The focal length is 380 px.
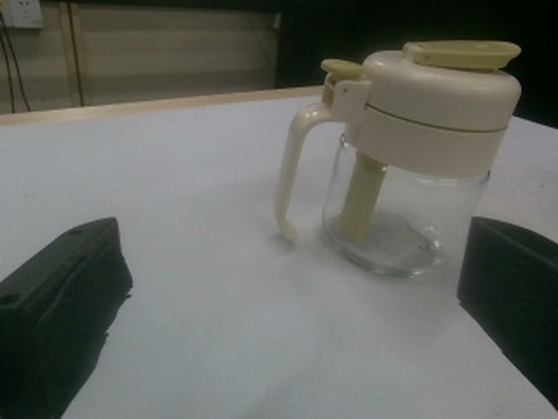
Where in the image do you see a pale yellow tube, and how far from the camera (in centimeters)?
[358,199], 22.3 centimeters

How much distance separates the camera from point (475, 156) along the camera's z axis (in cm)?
18.9

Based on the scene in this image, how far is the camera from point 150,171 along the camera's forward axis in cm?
30.3

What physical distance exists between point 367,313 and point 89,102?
58.83 inches

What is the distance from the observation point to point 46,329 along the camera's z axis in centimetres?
6.0

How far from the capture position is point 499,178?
0.385 metres

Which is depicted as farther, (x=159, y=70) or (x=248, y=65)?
(x=248, y=65)

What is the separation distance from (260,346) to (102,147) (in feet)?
0.795

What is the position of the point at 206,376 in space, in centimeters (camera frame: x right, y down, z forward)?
(-3.2, 7.2, 16.2)

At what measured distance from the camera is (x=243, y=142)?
37.6cm

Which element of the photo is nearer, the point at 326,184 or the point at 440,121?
the point at 440,121

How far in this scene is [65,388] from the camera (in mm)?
66

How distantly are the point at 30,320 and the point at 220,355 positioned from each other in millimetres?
126

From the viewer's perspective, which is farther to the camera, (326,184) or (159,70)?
(159,70)

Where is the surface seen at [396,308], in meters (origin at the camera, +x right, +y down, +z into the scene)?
(0.065, 0.055, 0.214)

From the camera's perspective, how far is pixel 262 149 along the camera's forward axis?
1.209 feet

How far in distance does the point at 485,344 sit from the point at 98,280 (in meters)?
0.198

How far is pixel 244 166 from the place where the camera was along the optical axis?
1.092 feet
